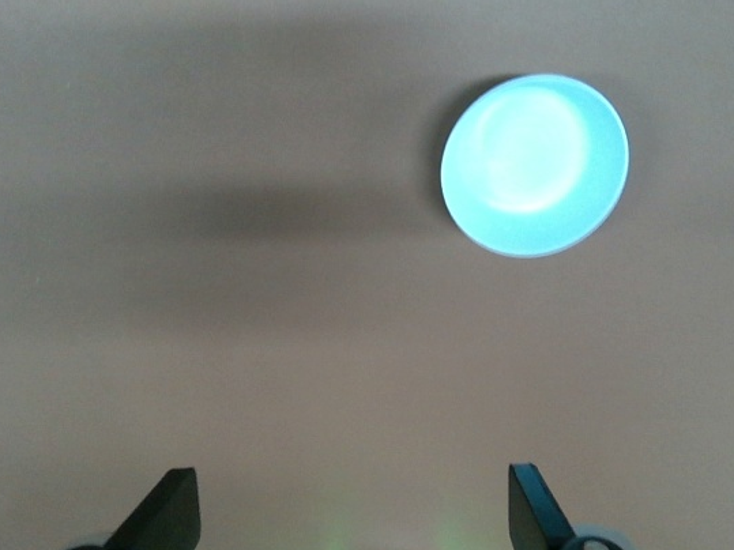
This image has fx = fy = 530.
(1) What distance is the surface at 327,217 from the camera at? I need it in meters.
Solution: About 0.420m
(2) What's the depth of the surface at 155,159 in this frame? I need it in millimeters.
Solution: About 412mm
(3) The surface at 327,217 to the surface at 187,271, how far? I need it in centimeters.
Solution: About 13.6cm
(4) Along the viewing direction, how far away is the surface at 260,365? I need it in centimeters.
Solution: About 50.0cm
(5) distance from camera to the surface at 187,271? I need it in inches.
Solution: About 18.1in
